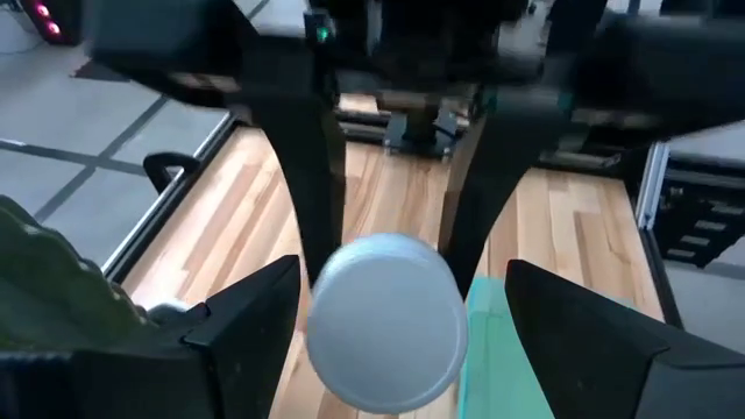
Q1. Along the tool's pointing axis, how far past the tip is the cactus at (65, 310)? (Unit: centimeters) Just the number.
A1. 7.9

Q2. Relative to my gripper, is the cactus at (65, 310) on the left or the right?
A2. left

